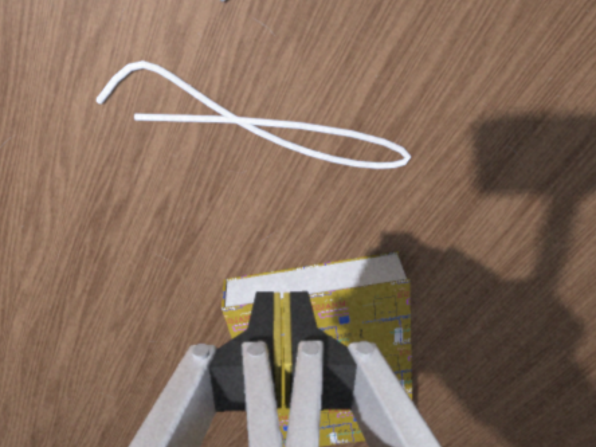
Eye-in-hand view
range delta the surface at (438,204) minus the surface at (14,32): 3 inches.
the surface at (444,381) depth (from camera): 19 inches.
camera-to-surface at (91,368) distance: 17 inches.
